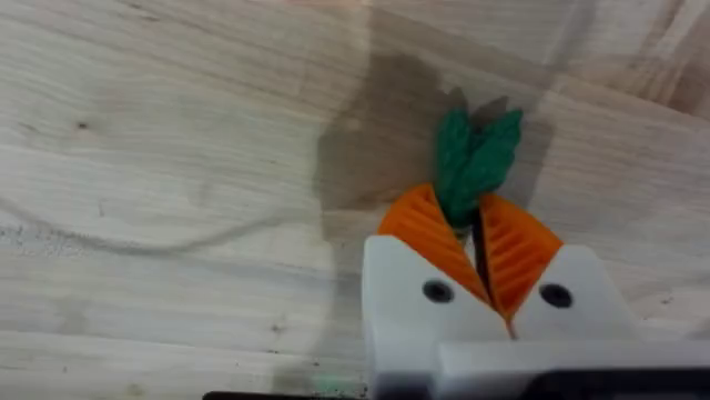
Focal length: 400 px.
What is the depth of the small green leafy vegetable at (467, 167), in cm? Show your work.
Physical size ≈ 3.2 cm
Edges: (436, 167), (509, 169)
Size in pixels = √((509 − 436)² + (169 − 167)²) = 73 px
Distance from the camera = focal length × physical size / size in pixels = 400 × 3.2 / 73 = 17.5 cm
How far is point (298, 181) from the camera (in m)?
0.191
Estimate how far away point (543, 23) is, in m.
0.161
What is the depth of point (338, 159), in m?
0.186
